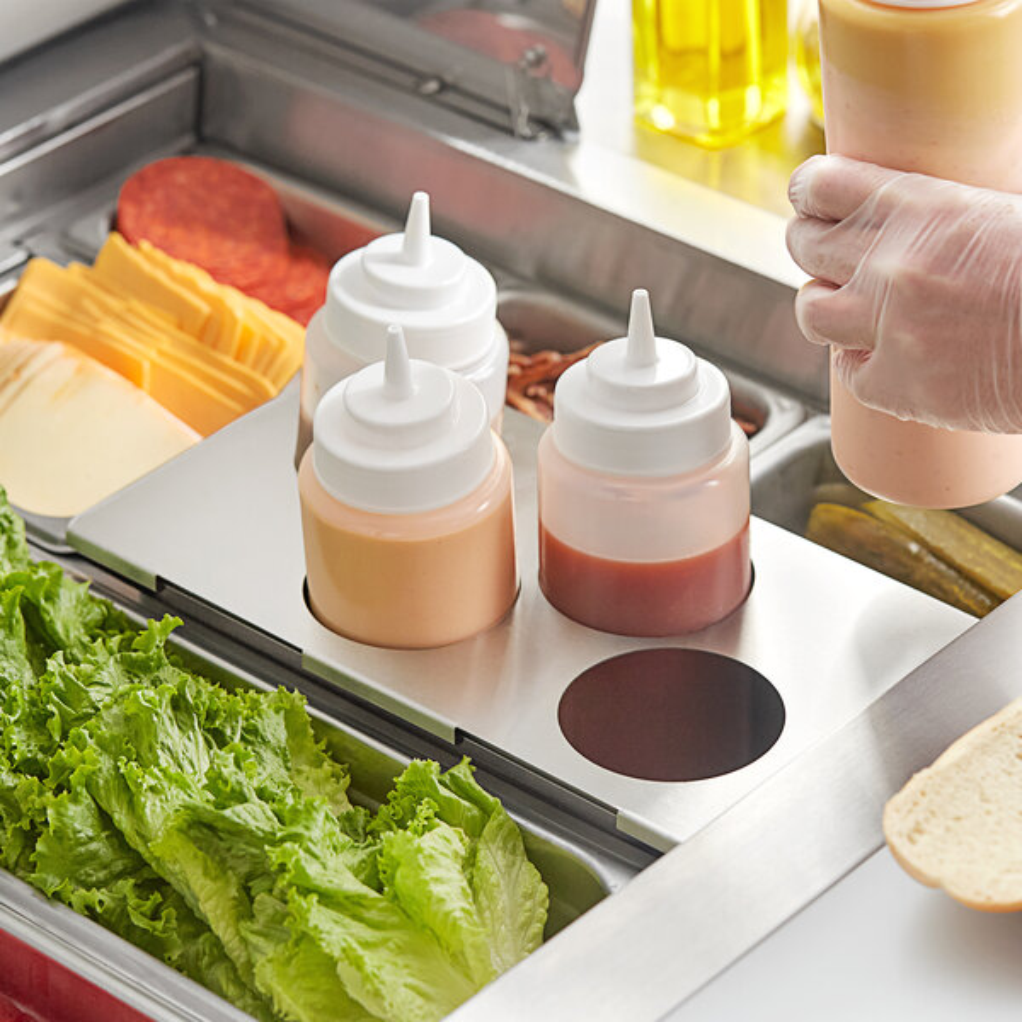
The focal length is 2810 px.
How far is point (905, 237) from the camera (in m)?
1.013
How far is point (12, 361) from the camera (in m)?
1.276
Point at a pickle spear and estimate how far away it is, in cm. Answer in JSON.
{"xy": [895, 556], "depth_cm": 120.8}
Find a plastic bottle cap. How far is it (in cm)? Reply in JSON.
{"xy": [402, 435], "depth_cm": 105.0}
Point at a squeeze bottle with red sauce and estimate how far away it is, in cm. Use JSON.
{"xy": [644, 489], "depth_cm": 106.0}
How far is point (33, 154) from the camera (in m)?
1.365
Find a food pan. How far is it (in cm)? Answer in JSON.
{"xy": [593, 327], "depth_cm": 131.5}
